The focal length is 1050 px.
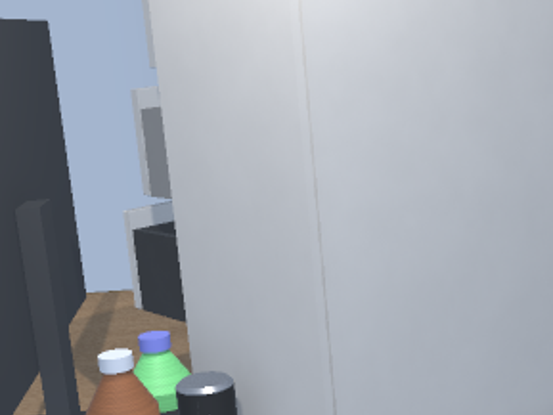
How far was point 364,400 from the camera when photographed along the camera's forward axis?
35.37 inches

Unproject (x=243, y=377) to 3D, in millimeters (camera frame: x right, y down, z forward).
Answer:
(-30, 158, 967)

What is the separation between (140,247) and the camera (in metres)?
1.134

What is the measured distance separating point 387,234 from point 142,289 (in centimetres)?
35.3

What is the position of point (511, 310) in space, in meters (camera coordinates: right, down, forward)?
(0.229, 0.100, 1.011)

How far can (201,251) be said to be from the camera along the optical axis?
0.985 m

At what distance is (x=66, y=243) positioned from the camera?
132.4 centimetres

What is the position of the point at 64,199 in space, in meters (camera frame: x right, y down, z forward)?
(-0.269, -0.009, 1.342)

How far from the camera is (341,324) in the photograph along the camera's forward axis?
0.875 meters

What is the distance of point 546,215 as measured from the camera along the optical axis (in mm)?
1031

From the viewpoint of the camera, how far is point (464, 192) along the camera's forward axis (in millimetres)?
955

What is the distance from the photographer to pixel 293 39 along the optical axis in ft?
2.709

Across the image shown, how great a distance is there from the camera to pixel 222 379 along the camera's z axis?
0.936 metres
